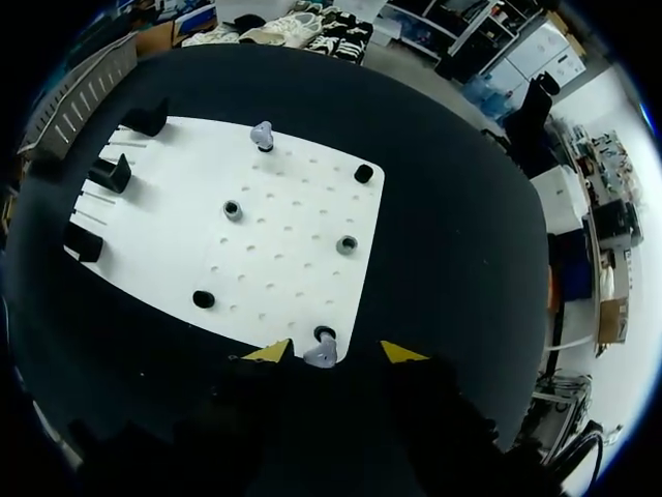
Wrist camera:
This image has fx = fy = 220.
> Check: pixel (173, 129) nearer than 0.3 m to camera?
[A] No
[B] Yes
[B]
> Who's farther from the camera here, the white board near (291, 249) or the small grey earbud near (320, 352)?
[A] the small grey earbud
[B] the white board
[B]
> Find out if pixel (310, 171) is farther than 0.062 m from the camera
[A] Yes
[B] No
[A]
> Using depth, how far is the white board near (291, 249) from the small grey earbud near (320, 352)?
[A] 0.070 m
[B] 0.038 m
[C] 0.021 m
[A]
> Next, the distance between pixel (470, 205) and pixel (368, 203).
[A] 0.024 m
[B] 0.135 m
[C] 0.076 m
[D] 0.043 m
[B]
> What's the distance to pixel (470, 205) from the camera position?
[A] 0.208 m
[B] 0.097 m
[A]
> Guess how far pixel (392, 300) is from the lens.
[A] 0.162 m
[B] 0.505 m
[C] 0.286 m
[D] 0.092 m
[A]
